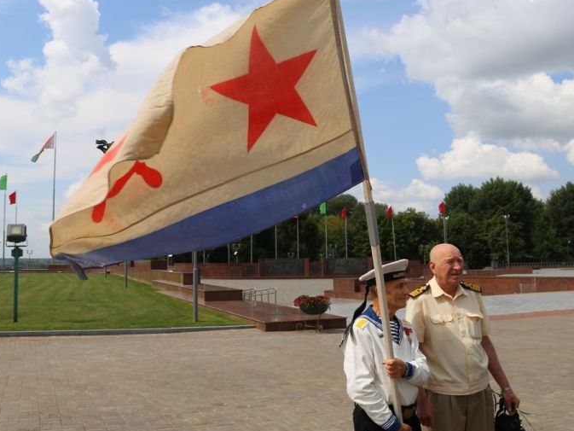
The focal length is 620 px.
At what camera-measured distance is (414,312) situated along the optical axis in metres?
3.87

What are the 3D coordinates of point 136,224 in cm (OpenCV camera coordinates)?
(-96, 5, 386)

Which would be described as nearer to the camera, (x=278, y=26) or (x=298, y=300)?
(x=278, y=26)

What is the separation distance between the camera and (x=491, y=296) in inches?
1265

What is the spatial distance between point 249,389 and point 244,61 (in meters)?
5.88

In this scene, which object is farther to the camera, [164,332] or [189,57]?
[164,332]

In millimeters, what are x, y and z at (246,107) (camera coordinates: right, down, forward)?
(-258, -688, 3936)

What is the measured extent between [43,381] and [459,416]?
715cm

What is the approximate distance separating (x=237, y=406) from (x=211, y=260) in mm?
68168

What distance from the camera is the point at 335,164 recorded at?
13.9ft

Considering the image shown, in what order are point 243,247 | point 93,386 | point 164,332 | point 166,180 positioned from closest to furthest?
point 166,180, point 93,386, point 164,332, point 243,247

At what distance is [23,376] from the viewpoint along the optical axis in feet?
30.8

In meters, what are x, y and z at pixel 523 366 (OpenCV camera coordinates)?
(3.92, 2.51, 10.57)

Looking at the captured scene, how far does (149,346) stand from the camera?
43.0 ft

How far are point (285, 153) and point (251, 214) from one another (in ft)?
1.65

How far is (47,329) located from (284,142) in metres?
12.9

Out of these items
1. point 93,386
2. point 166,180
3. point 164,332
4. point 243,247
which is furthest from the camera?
point 243,247

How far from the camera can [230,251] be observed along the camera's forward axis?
7300 centimetres

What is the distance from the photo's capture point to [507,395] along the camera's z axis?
3908 millimetres

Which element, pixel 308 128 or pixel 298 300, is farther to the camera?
pixel 298 300

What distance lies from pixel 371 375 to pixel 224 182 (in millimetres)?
1490

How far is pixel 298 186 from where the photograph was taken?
13.9 ft

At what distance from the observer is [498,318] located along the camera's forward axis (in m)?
19.1
